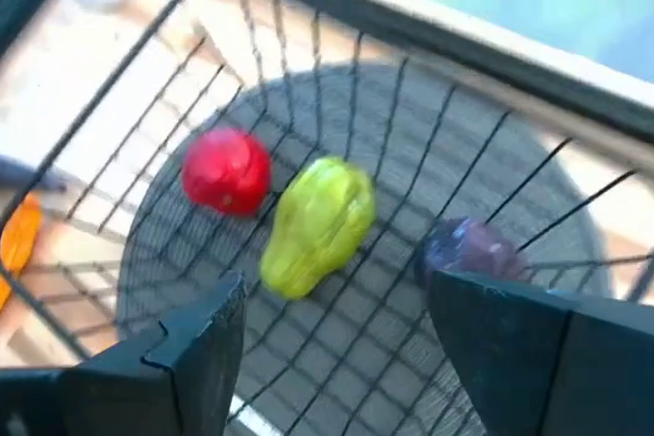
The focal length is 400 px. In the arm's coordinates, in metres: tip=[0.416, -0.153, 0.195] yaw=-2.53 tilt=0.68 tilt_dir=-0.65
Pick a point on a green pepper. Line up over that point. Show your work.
Green pepper: pixel (320, 225)
Going straight down, the gripper lands at: (380, 314)
Error right in the picture ≈ -0.033 m
Error up in the picture ≈ 0.055 m
Picture right, in the arm's axes = (cos(yaw), sin(yaw)) = (cos(-2.53), sin(-2.53)) = (-0.819, -0.574)
Picture up, in the arm's axes = (-sin(yaw), cos(yaw)) = (0.574, -0.819)
Move = error right × picture right + error up × picture up = -0.033 × (-0.819, -0.574) + 0.055 × (0.574, -0.819) = (0.059, -0.026) m
Goal = tip + move = (0.416, -0.153) + (0.059, -0.026) = (0.475, -0.179) m
Length of the move = √(0.059² + (-0.026)²) = 0.064 m
Lined up before moving (within 0.02 m)? 0.064 ≥ 0.02, so no
